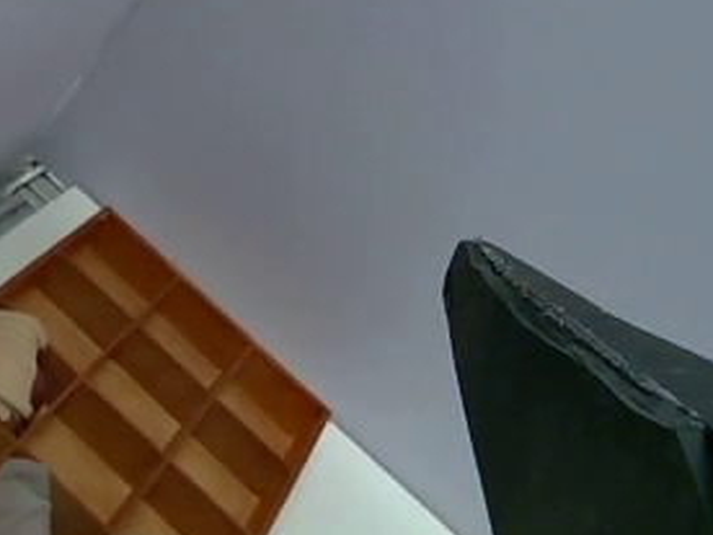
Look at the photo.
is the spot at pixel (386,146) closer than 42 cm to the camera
No.
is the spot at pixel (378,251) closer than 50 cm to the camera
No.
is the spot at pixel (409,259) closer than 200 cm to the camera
Yes.
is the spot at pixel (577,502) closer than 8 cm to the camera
No.
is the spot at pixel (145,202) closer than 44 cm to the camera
No.
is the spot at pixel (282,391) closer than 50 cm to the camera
No.
